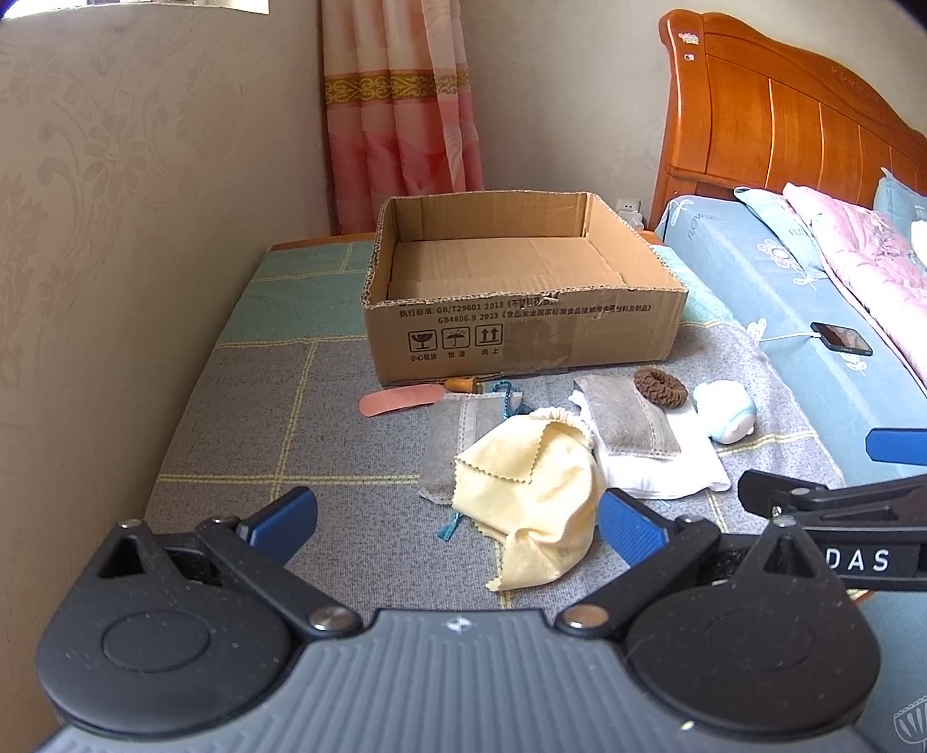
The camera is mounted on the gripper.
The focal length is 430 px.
Operator: If a slot were just wide enough for the yellow cloth at (529, 485) to pass through, could the light blue soft toy pass through it too?
Robot: yes
Operator: Would it be wrong to call the yellow cloth at (529, 485) the smaller one compared with the light blue soft toy?
Robot: yes
